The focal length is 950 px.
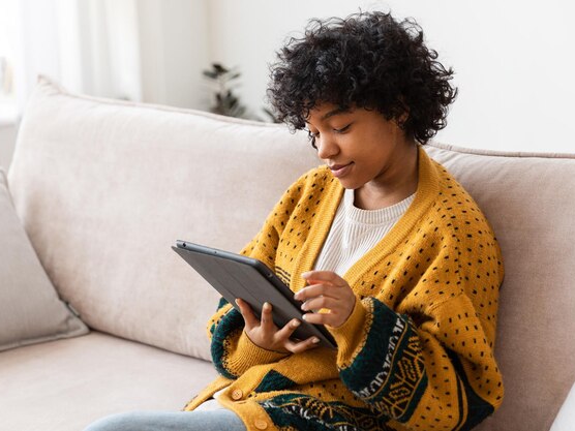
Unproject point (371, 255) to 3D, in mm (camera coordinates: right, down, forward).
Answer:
(134, 64, 1510)

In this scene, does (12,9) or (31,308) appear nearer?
(31,308)

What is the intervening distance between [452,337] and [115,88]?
2.15 m

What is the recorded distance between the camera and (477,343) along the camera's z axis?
1.37 metres

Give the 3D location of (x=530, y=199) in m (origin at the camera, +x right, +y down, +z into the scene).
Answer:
(0.41, -0.03, 1.59)

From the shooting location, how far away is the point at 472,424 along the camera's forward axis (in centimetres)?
145

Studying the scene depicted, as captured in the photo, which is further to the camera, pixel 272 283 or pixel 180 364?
pixel 180 364

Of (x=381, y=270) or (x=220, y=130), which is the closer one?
(x=381, y=270)

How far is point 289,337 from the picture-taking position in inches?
59.7

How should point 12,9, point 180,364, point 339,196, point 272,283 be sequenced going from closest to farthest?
point 272,283
point 339,196
point 180,364
point 12,9

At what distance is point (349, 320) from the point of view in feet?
4.37

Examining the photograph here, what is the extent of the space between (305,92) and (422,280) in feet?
1.13

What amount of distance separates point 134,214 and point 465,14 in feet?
4.05

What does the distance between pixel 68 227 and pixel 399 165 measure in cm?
97

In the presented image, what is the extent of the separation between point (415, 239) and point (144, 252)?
81cm

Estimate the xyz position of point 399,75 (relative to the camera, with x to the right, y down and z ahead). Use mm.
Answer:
(176, -219, 1481)

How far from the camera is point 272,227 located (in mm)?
1709

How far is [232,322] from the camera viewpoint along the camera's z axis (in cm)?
164

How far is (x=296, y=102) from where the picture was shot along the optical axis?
151 cm

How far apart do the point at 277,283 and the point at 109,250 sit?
91 cm

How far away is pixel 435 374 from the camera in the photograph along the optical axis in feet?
4.46

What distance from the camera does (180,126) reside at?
2114 millimetres

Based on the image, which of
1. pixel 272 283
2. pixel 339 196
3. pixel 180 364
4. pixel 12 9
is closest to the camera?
pixel 272 283
